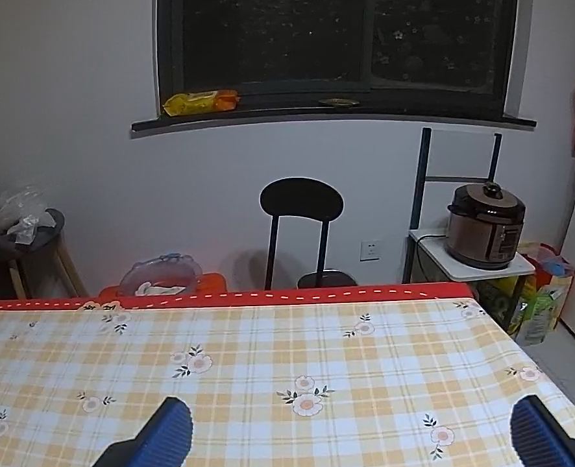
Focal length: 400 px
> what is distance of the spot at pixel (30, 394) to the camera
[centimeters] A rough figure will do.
I'd say 50 centimeters.
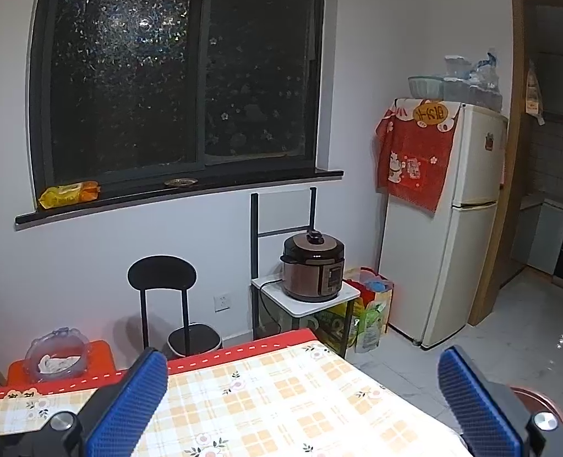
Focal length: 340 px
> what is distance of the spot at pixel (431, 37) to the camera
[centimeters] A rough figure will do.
I'd say 186 centimeters.
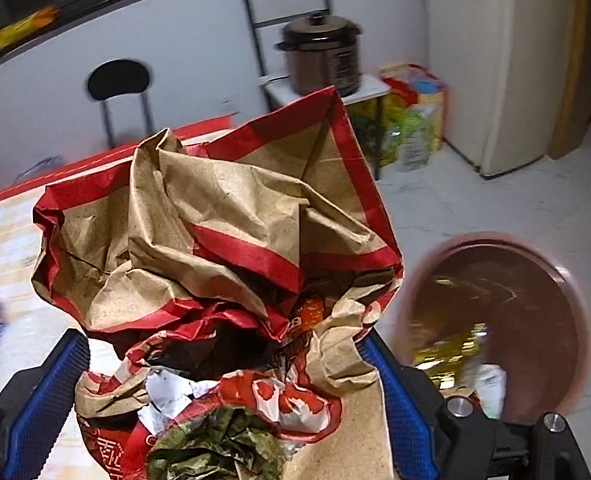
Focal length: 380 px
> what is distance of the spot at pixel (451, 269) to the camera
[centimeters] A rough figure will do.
I'd say 45 centimeters.
